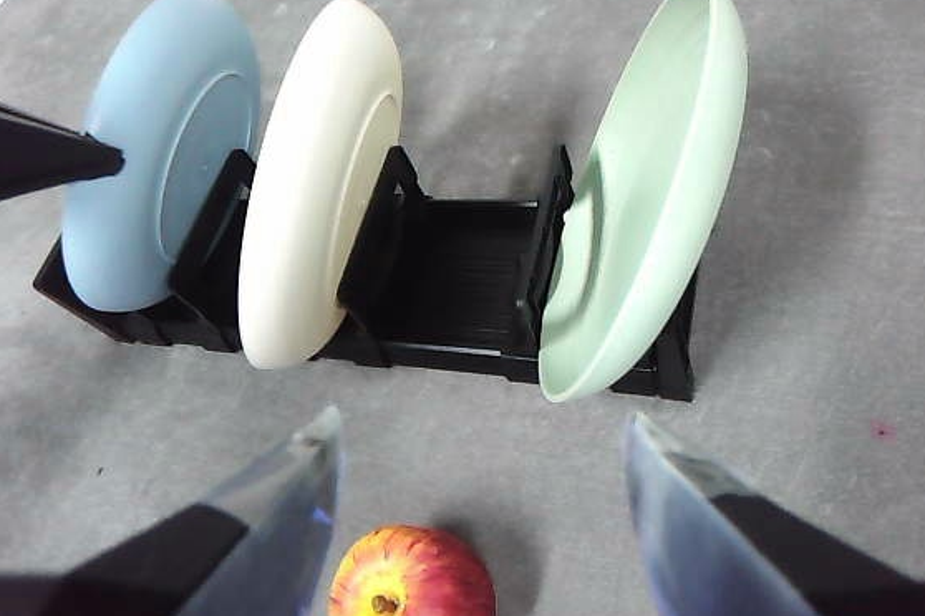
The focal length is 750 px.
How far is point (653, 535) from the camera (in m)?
0.115
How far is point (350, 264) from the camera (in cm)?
39.9
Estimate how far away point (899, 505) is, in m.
0.330
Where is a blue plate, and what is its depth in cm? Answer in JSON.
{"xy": [166, 144], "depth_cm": 39.1}
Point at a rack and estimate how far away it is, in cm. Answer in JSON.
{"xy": [458, 285], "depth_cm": 46.2}
